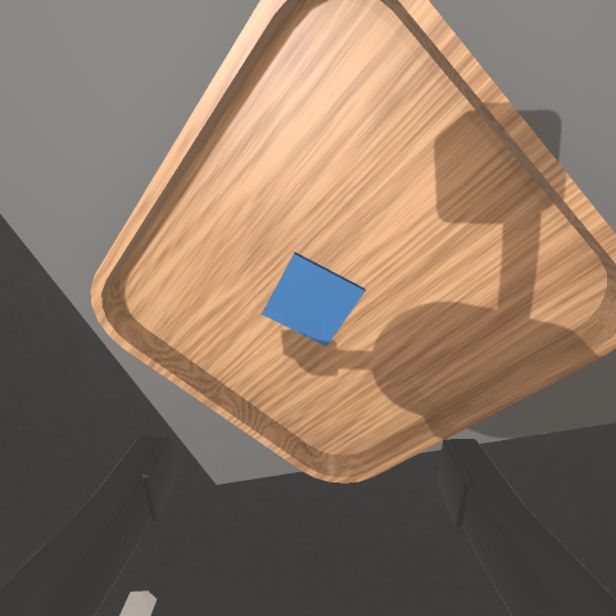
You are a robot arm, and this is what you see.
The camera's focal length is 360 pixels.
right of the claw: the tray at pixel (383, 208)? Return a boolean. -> true
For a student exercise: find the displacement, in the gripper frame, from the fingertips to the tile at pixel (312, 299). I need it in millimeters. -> right: 3 mm, up: 22 mm, forward: 118 mm
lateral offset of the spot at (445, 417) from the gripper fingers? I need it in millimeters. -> right: 100 mm
